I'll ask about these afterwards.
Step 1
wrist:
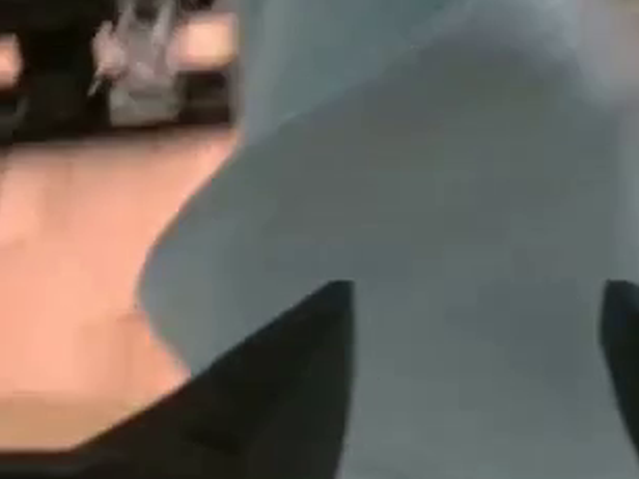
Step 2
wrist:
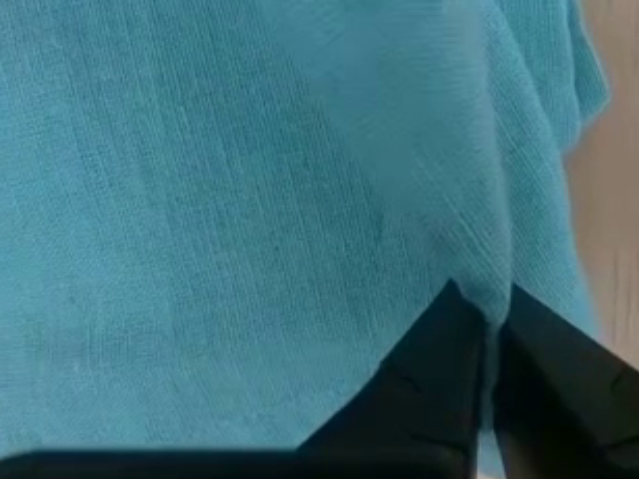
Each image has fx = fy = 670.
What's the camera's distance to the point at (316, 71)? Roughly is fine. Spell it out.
One hundred twenty-one millimetres.
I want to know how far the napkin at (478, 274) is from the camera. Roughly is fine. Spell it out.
One hundred five millimetres.
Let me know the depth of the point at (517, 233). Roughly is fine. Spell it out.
One hundred sixteen millimetres.
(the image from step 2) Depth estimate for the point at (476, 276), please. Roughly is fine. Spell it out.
One hundred five millimetres.
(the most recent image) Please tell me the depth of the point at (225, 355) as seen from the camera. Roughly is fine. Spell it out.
One hundred forty-three millimetres.
